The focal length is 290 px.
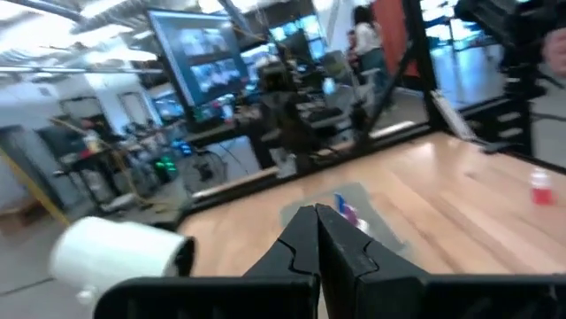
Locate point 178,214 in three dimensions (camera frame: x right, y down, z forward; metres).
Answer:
(-0.298, 0.145, 0.797)

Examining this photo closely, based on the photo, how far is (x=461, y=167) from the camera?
554 mm

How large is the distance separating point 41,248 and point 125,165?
1.47 meters

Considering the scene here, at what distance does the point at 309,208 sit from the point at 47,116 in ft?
18.20

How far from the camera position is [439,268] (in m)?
0.35

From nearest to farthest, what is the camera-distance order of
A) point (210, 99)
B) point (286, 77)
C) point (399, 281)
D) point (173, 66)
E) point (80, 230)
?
point (399, 281)
point (80, 230)
point (286, 77)
point (173, 66)
point (210, 99)

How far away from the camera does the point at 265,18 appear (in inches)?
156.93

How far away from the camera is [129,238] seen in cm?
37.4

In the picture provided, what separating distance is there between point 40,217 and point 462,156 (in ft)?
22.07

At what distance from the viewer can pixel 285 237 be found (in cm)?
7.8

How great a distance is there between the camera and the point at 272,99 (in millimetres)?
552

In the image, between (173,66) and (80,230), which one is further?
(173,66)

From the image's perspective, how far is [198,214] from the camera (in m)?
0.80

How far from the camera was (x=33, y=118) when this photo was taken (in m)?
4.18

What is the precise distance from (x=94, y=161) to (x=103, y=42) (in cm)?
207.7

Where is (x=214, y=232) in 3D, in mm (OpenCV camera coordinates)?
(-163, 160, 660)

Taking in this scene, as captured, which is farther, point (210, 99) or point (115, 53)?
point (115, 53)
